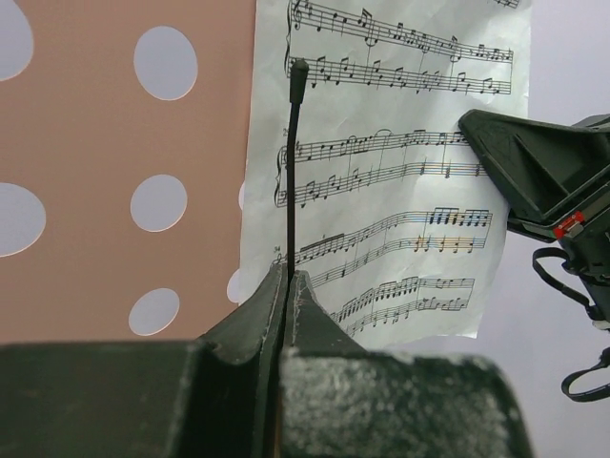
[request] Is point (137, 404) farther from the camera than point (324, 119), or is it the other way around?
[reply] Point (324, 119), by depth.
[request] Is point (511, 157) farther from the camera than point (302, 296), or is it the other way around?
[reply] Point (511, 157), by depth.
[request] Give me the range from the camera to point (472, 164). Report lengths in centimeters. No need to be exact.
[reply] Point (472, 164) sits about 23 centimetres away.
[request] Compute the depth of point (419, 104) in camera coordinates. Report lengths in centimeters. No need to be exact.
[reply] Somewhere near 21 centimetres.
[request] Quick sanity check: point (471, 20) more than 40 centimetres out from the camera? Answer yes or no.
[reply] No.
[request] Please estimate how far point (324, 119) lies from point (471, 20). Report lengths in centimeters. No need to be exact.
[reply] About 12 centimetres, straight-line.
[request] Between point (137, 404) and point (302, 296), what's the distance? Report lengths in centimeters. No need to be exact.
[reply] My estimate is 8 centimetres.
